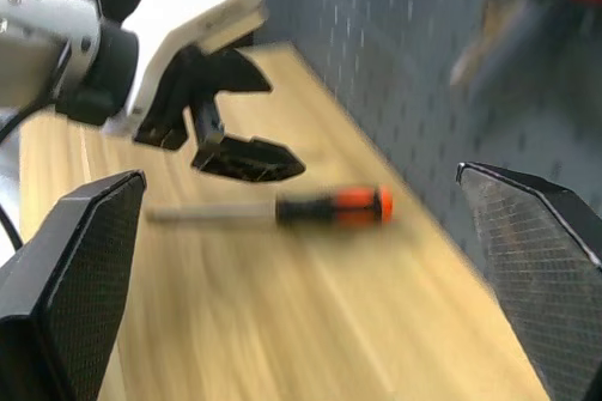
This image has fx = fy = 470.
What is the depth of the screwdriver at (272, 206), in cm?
36.2
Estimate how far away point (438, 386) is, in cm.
27.6
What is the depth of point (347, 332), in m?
0.30
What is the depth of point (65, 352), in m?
0.07
